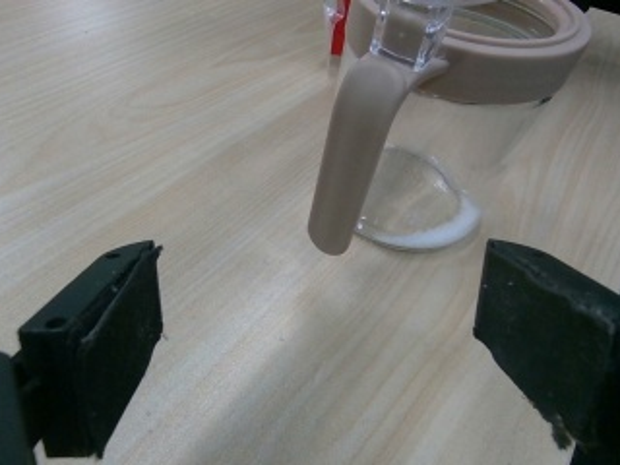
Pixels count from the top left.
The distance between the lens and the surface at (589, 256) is 0.20 m.
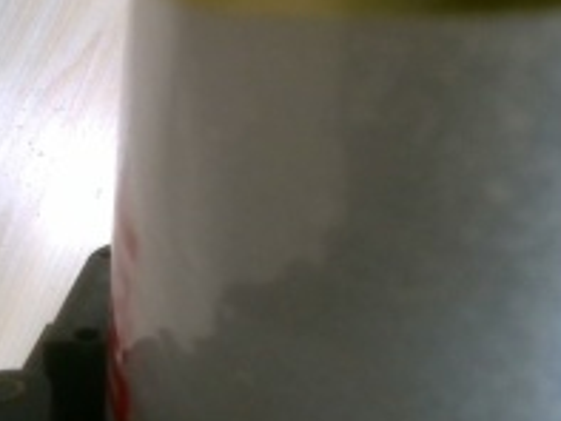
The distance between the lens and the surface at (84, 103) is 0.28 m.
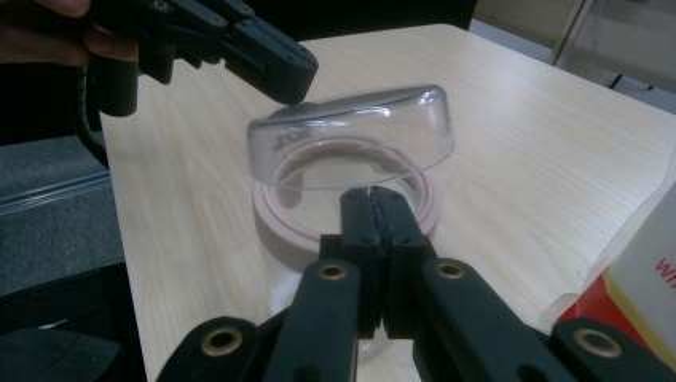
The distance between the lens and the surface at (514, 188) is 0.29 m.
